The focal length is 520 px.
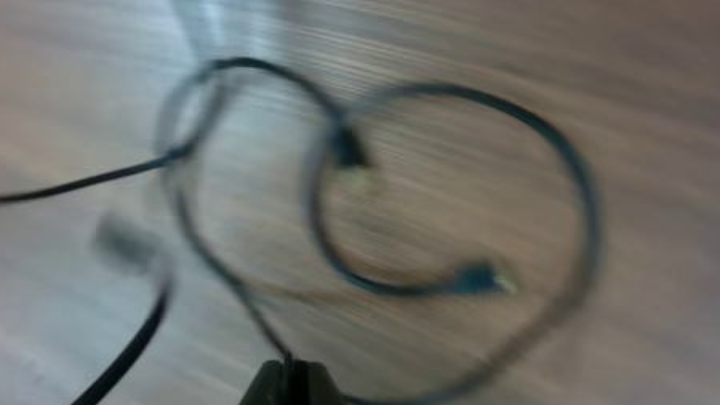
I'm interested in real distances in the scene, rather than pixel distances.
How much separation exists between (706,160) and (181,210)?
0.28 metres

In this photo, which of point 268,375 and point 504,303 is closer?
point 268,375

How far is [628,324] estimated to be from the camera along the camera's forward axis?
0.883ft

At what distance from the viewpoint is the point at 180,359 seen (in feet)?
1.13

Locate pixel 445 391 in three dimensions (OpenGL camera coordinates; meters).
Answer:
(0.046, -0.105, -0.296)

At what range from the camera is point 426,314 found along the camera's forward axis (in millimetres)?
295

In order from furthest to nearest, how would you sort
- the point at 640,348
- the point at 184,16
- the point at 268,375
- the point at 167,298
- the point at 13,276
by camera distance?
the point at 13,276, the point at 167,298, the point at 184,16, the point at 640,348, the point at 268,375

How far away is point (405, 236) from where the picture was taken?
0.29m

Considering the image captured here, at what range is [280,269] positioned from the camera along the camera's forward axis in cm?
31.6

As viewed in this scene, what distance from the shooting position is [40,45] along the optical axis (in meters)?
0.35

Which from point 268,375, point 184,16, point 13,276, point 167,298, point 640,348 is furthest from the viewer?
point 13,276

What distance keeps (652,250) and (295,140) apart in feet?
0.62

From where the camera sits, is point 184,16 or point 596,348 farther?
point 184,16

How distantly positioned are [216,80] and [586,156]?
21.2 centimetres

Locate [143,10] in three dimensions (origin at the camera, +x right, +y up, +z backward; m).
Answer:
(-0.143, 0.127, -0.326)

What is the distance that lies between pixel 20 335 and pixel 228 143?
246 mm

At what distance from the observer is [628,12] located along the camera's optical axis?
25.6 cm

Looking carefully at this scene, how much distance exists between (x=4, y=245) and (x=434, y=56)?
35.4cm

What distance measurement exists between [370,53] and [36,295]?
312 mm

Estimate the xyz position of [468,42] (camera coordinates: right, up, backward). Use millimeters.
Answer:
(55, 83, -275)

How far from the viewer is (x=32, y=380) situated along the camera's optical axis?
38.4 cm

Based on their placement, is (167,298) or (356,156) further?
(167,298)

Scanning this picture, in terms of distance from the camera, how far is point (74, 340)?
1.208 ft
